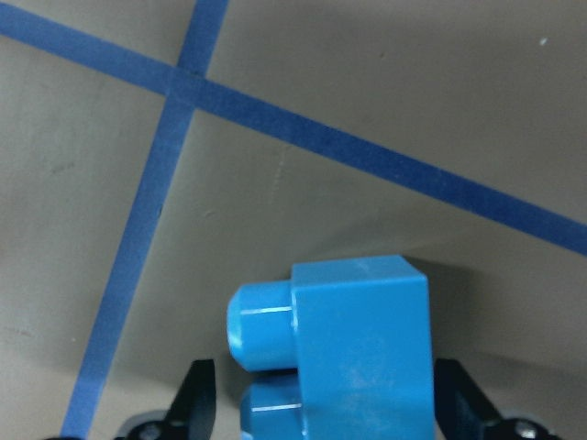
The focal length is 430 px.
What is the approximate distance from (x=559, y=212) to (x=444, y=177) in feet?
0.140

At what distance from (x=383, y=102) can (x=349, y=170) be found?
0.082ft

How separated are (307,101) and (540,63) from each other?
78 mm

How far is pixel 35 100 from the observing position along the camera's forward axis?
0.141 m

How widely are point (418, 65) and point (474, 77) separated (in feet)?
0.063

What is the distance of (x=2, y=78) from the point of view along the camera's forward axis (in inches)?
5.52

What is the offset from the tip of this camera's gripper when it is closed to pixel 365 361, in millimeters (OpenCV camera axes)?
(7, -18, -40)

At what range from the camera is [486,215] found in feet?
0.482

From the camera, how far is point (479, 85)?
0.142m

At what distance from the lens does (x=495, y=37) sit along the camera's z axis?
14.0 centimetres

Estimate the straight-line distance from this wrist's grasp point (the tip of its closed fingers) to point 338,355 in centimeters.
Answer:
4.5

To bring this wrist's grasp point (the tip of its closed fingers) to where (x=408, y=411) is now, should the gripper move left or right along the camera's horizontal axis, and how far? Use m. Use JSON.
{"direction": "right", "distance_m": 0.020}

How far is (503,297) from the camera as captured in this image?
15.1 cm

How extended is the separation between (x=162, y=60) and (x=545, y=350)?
0.167 m

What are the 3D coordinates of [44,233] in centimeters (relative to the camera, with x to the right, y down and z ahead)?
(-8.7, 0.4, 14.6)

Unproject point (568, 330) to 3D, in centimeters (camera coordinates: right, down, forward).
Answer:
(9.8, 3.9, 15.2)

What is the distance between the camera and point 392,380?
0.121 m

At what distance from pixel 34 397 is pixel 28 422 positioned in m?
0.010

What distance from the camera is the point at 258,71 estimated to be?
0.461 feet

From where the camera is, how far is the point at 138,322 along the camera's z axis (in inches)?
5.93

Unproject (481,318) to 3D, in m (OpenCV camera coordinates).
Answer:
(0.066, 0.034, 0.151)
